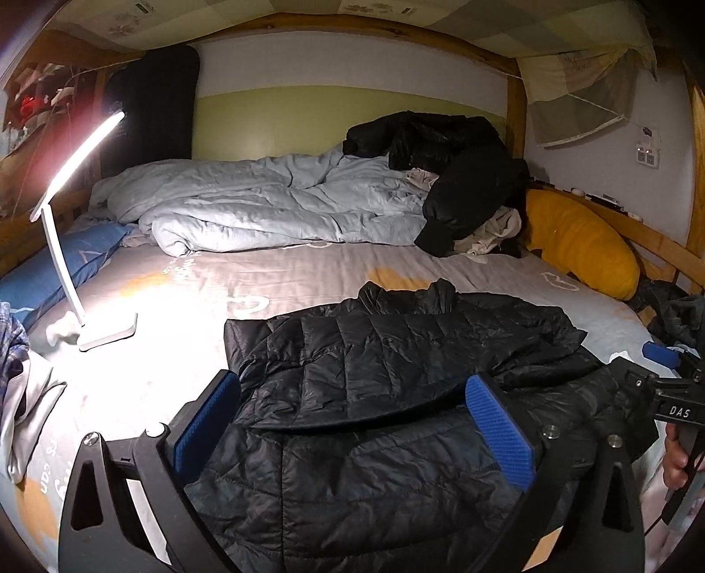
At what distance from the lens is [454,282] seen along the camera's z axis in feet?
1.942

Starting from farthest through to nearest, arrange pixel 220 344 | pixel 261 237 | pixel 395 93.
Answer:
pixel 395 93 > pixel 261 237 > pixel 220 344

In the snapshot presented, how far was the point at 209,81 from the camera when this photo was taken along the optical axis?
75.0 cm

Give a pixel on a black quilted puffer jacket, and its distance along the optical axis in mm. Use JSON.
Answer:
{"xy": [397, 375], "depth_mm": 288}

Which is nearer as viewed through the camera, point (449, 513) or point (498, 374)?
point (449, 513)

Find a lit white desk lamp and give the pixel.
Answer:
[61,264]

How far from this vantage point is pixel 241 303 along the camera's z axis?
479 millimetres

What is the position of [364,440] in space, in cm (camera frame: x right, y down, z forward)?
(1.2, 12.5, 20.9)

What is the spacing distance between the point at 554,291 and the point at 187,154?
54.99 inches

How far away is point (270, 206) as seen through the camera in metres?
0.822

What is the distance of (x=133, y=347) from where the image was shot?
0.324 meters

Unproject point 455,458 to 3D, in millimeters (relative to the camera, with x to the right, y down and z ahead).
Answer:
(88, 137, 184)

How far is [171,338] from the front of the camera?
0.362 metres

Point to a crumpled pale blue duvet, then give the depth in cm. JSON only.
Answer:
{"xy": [265, 203], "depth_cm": 82.9}

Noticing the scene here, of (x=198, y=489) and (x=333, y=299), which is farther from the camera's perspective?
(x=333, y=299)

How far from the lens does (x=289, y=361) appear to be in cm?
30.1

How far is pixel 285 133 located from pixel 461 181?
709mm

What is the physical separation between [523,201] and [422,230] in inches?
20.66

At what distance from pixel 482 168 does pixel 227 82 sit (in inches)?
41.31

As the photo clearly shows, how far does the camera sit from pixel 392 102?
94.3 cm

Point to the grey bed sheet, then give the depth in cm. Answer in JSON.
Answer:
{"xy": [287, 273], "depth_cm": 59.6}
